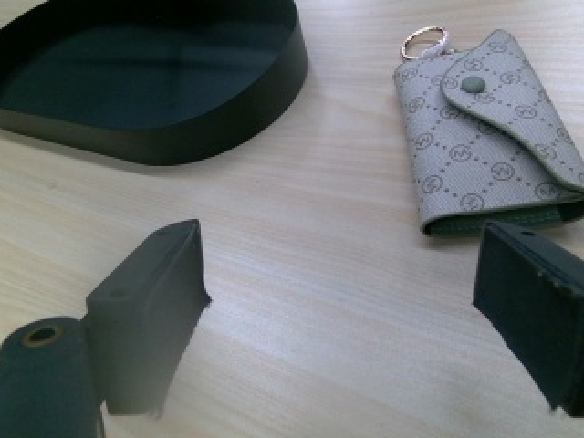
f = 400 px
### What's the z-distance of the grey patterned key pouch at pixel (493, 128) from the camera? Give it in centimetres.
16.4 cm

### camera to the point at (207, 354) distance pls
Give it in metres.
0.164 m

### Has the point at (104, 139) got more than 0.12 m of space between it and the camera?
yes

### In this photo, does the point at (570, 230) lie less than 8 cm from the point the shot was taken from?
no

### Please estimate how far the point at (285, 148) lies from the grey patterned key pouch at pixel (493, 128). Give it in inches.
4.2 in

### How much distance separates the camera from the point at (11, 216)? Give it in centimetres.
24.8 cm

